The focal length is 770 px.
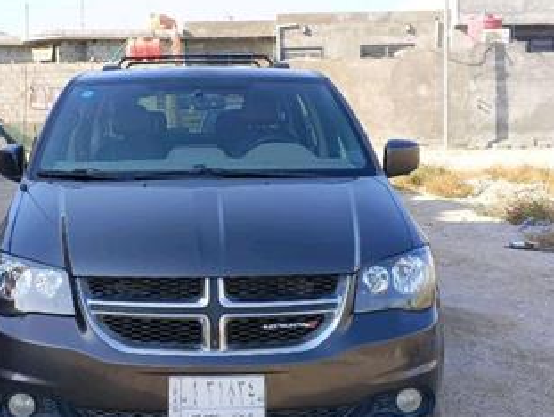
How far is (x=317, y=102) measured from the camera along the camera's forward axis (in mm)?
4062

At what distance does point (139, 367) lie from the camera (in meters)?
2.41

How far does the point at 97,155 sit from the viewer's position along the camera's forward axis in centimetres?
355

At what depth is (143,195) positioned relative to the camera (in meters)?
3.03

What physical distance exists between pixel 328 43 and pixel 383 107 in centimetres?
675

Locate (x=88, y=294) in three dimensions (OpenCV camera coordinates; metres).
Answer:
(-0.63, 0.29, 2.52)

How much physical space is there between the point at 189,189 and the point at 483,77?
2037 centimetres

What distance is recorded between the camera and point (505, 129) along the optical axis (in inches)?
886

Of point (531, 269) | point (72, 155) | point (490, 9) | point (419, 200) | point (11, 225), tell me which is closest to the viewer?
point (11, 225)

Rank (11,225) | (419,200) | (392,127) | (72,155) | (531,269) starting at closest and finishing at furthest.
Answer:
(11,225), (72,155), (531,269), (419,200), (392,127)

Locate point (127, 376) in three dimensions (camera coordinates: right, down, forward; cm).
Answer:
(-47, 53, 241)

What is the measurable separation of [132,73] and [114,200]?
1.34 m

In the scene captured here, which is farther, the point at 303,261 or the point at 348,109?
the point at 348,109

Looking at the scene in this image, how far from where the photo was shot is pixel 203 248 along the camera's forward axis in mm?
2604

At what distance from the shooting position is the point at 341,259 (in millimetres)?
2667

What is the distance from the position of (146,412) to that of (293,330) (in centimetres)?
54

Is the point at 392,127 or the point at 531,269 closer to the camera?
the point at 531,269

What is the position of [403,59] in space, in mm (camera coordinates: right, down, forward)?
(3468, -4140, 22169)

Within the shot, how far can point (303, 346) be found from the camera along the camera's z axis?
8.28 ft

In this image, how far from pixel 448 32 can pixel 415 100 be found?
2.40m

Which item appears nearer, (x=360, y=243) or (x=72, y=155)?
(x=360, y=243)

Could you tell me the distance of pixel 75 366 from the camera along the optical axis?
2.43m

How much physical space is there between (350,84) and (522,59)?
4.71 meters
